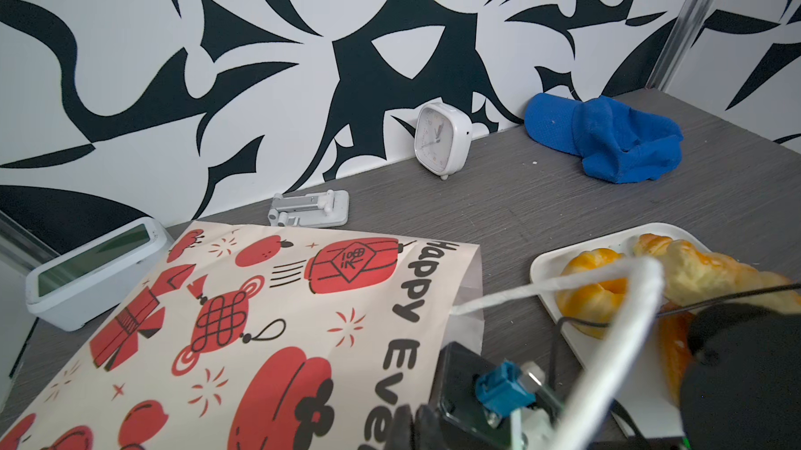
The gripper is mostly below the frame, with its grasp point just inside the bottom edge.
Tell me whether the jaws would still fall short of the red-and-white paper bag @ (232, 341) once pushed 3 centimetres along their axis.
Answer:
Yes.
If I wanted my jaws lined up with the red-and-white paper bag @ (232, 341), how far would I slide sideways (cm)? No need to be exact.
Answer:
left 10
